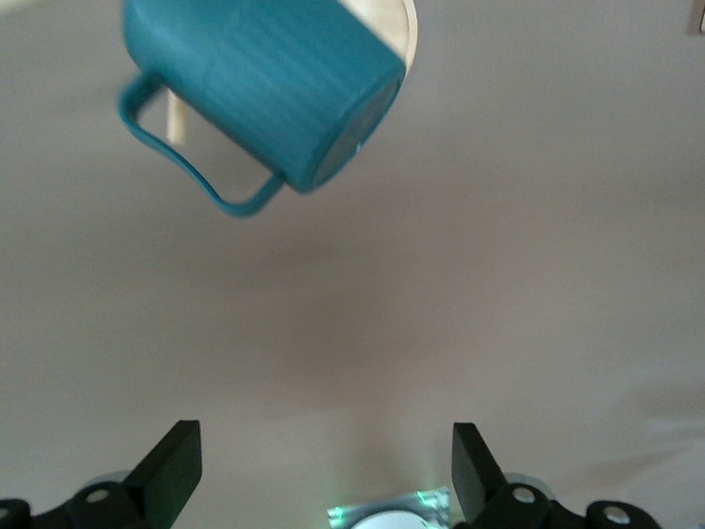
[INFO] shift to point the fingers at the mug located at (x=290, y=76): Left 0.014 m and up 0.134 m.
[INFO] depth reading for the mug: 0.158 m.
